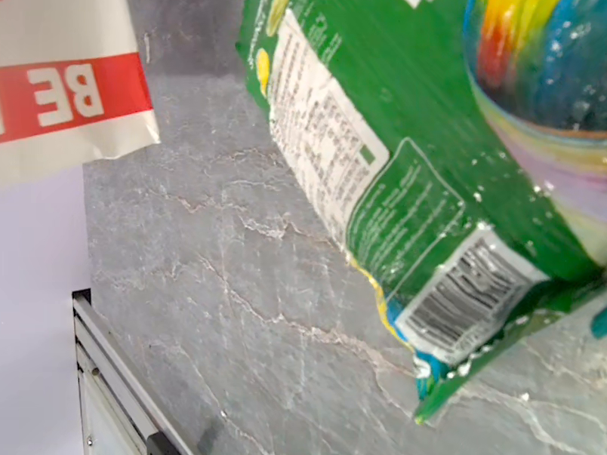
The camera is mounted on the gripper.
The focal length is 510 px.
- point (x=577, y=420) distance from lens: 13 cm.
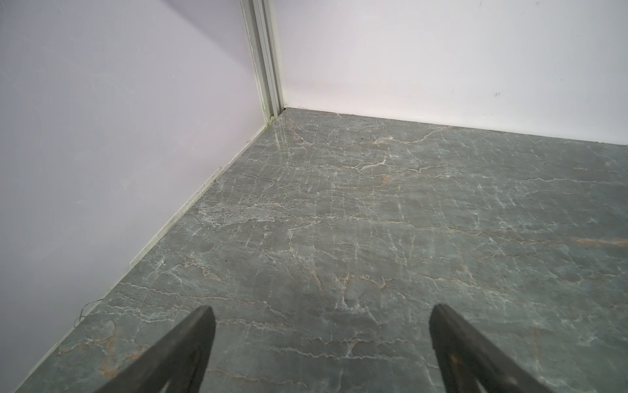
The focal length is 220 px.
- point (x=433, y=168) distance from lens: 30 cm.
